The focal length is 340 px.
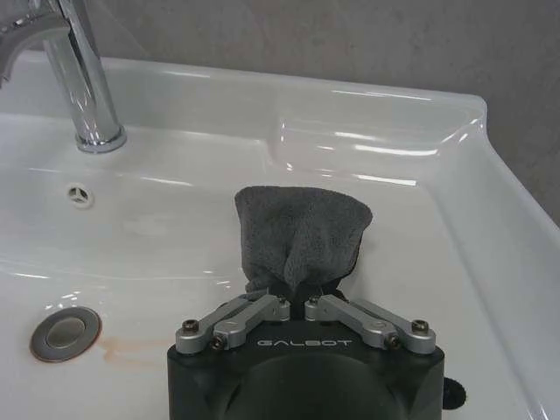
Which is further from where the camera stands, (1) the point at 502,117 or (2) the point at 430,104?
(1) the point at 502,117

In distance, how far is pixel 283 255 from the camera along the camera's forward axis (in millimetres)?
210

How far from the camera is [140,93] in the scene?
0.356 meters

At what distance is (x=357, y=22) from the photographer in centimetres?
32.5

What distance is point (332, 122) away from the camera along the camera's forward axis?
1.165 ft

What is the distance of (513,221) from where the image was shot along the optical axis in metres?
0.257

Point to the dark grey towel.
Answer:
(299, 234)

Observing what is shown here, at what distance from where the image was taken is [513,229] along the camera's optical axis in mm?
255

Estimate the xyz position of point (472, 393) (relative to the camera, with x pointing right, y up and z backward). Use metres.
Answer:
(0.115, -0.105, -0.197)

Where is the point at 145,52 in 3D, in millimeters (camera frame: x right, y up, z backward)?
(-138, 169, -360)

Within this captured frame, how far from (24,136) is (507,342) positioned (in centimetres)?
46.7

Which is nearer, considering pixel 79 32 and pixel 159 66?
pixel 79 32

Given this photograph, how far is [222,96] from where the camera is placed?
0.353 m

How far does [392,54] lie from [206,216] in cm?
24.4

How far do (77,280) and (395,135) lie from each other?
347mm

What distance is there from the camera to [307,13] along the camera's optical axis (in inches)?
12.78

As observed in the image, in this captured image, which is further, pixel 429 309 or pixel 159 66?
pixel 159 66

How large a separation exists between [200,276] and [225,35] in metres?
0.239
